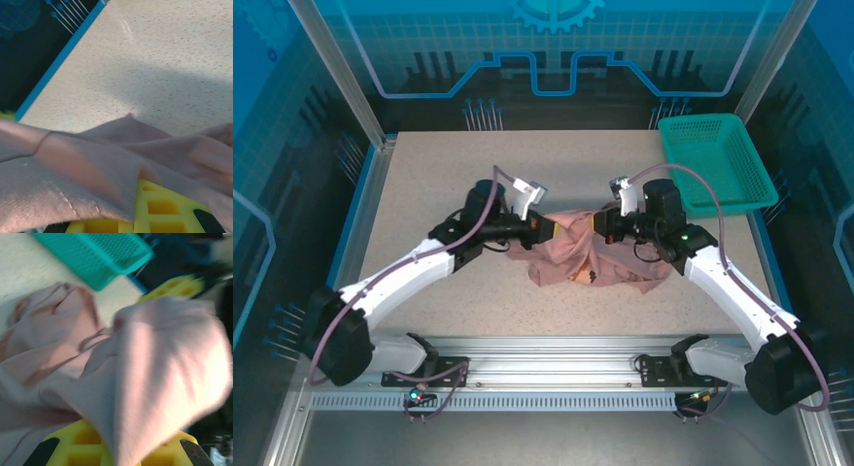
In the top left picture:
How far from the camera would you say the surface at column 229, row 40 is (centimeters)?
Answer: I'd estimate 35 cm.
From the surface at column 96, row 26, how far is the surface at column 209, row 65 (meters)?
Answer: They're about 0.46 m apart.
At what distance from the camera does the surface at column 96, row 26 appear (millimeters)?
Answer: It's roughly 672 mm from the lens.
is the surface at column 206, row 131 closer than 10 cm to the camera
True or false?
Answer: False
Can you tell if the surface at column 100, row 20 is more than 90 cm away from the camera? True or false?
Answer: False
